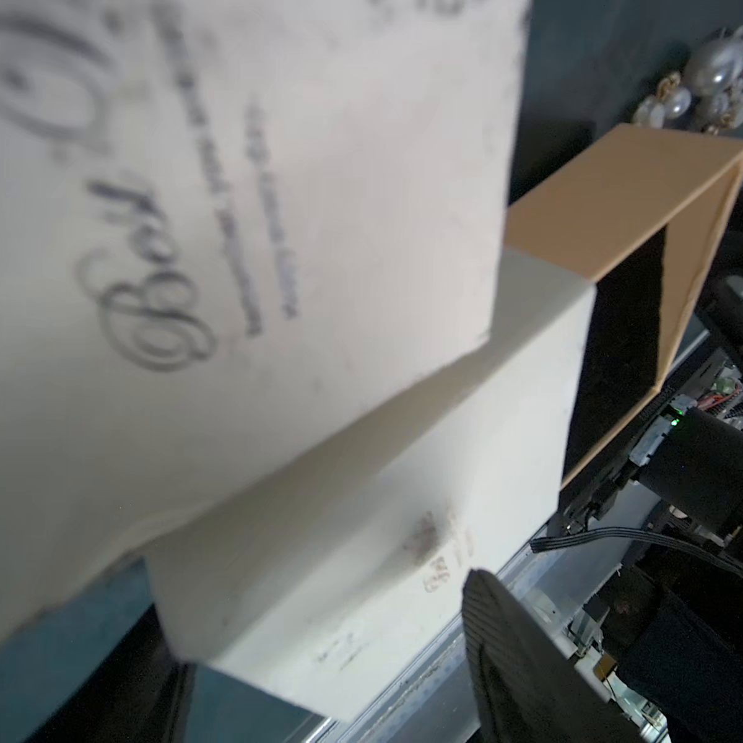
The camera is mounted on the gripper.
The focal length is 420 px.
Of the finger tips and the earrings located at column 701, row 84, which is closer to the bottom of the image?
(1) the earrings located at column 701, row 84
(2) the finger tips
(2)
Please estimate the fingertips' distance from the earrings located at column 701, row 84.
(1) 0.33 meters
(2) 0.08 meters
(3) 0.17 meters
(3)
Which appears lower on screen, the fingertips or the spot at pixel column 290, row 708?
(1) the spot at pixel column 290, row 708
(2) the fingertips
(1)
